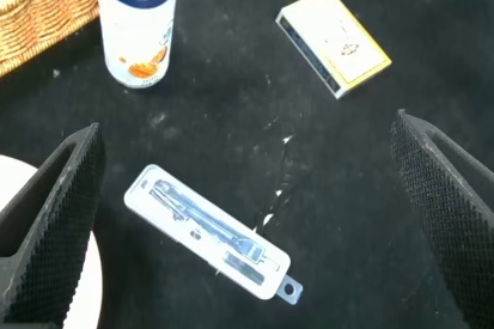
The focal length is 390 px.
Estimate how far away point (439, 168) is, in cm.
9.2
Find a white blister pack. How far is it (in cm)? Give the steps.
Pixel: (241, 254)
Edge pixels: (135, 182), (301, 295)
Size in pixels = √((301 - 135)² + (295 - 182)²) = 201 px
True size ≈ 14.5 cm
Depth = focal length · true size / size in pixels = 390 · 14.5 / 201 = 28.1 cm
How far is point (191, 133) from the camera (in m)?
0.311
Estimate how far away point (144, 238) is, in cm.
27.4
